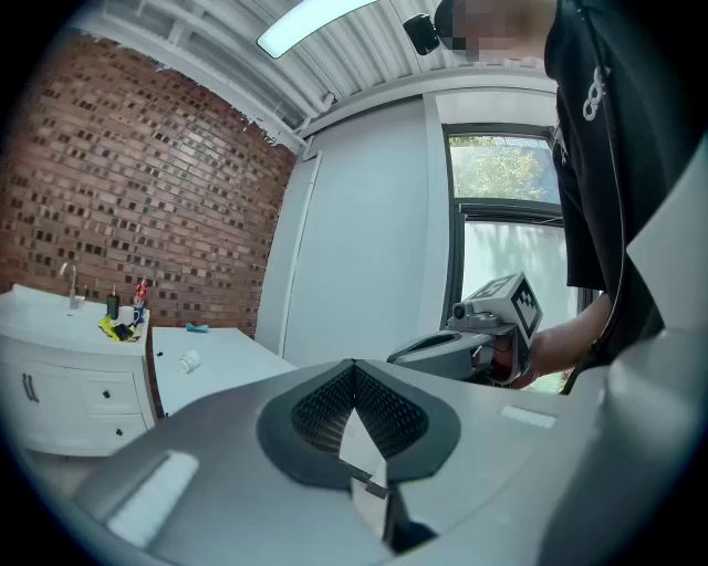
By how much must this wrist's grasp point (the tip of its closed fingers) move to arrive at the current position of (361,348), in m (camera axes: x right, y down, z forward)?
(0.028, 0.317, 0.738)

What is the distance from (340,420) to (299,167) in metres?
1.912

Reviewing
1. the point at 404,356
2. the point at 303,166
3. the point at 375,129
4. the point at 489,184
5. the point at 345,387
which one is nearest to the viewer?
the point at 345,387

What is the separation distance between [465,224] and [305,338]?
1247mm

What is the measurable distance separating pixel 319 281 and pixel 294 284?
227 millimetres

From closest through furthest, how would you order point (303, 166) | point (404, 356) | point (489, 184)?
point (404, 356) < point (489, 184) < point (303, 166)

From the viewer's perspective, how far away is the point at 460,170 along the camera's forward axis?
95.0 cm

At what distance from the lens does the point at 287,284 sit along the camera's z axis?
1.180 metres

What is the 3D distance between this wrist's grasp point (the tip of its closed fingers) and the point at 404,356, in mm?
51

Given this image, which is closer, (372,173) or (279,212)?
(372,173)

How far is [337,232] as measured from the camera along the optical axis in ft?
3.472

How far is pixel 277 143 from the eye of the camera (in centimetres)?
128.0

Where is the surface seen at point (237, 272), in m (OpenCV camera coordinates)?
(-0.925, -0.053, 1.167)

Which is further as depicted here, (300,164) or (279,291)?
(300,164)

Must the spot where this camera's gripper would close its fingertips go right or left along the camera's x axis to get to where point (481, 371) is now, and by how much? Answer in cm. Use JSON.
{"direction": "right", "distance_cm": 13.4}

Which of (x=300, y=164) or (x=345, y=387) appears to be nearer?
(x=345, y=387)

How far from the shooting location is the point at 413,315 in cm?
75.2

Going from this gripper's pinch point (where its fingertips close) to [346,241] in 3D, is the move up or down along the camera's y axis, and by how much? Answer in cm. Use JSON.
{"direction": "up", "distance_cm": 28.6}

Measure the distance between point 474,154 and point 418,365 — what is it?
59.95 inches

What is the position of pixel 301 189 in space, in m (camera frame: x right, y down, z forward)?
(-0.469, -0.799, 1.347)

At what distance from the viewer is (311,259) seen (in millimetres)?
1128

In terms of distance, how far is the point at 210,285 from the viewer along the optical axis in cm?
99.4

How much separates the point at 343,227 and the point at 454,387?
3.484ft

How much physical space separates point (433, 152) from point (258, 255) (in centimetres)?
148.2

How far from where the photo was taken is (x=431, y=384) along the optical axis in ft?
0.222

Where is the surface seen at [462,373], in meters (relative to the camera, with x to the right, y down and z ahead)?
(0.099, 0.086, 0.125)

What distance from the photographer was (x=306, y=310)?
107.0 centimetres
